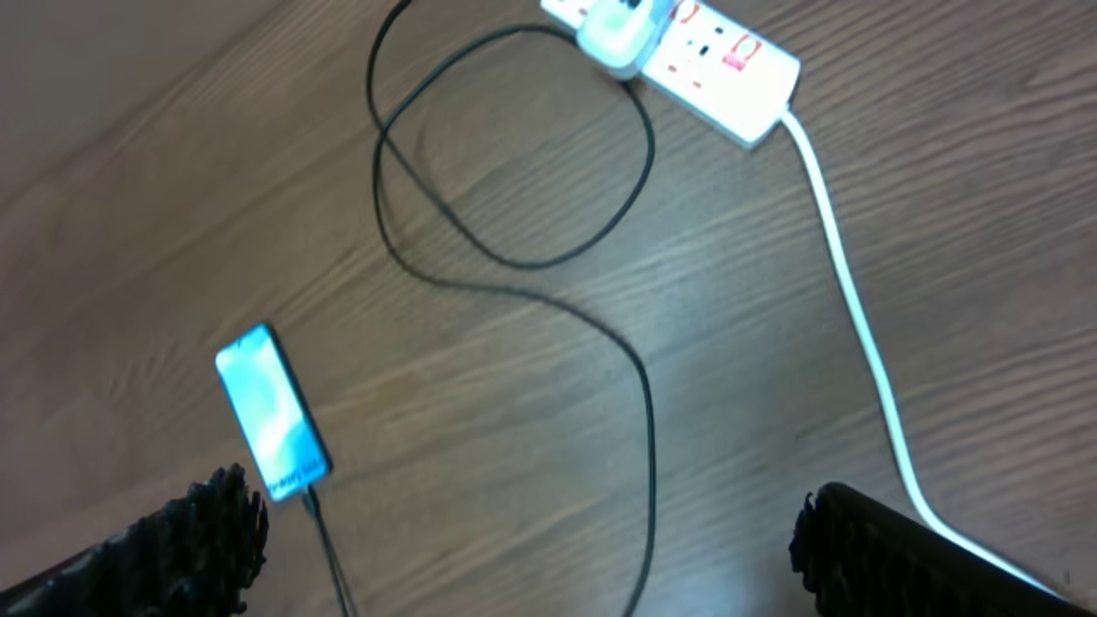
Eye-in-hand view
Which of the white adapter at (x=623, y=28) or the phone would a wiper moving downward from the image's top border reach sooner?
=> the white adapter
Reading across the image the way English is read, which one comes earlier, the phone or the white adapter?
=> the phone
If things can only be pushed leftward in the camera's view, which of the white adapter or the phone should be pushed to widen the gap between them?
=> the phone
